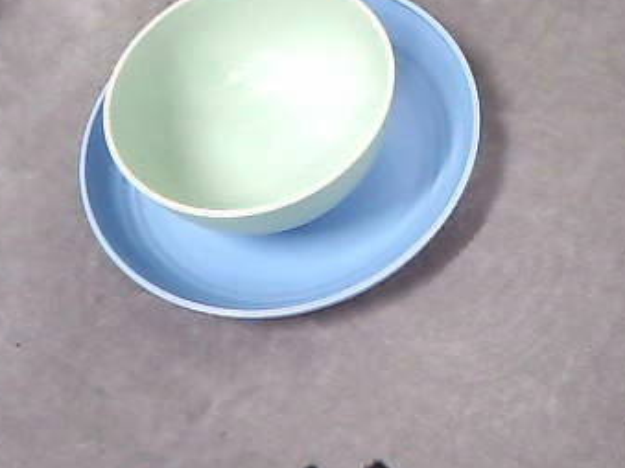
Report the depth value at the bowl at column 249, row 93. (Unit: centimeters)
Approx. 43.8 centimeters.
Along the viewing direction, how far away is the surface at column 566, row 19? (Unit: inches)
Approx. 17.4 inches.
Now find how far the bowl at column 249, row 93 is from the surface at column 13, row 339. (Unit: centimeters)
Approx. 17.1 centimeters.
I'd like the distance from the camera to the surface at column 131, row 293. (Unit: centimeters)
Approx. 41.1 centimeters.
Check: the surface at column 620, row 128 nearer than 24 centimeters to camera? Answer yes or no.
No.
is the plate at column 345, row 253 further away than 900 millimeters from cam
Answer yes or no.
No.
